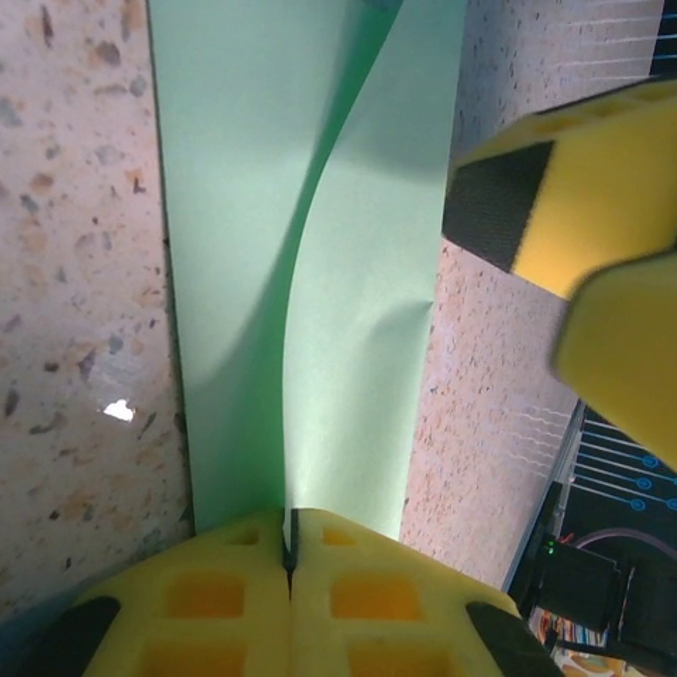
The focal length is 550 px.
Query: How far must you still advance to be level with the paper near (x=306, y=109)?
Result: 0.020 m
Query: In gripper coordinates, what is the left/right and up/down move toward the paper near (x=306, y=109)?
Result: Right: 0.002 m / up: 0.066 m
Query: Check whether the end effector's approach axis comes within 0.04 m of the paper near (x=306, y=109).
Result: No
